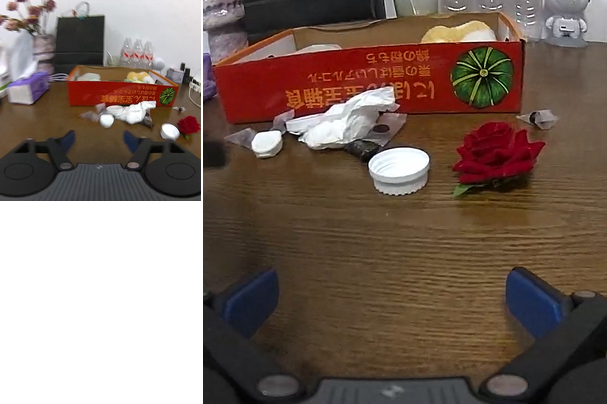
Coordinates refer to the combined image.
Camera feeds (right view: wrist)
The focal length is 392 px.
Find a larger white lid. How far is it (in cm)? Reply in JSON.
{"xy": [399, 170], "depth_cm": 25.6}
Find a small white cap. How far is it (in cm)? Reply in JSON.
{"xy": [266, 144], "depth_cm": 33.1}
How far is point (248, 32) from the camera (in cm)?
67.5
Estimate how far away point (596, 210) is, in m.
0.219
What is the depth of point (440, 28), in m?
0.511
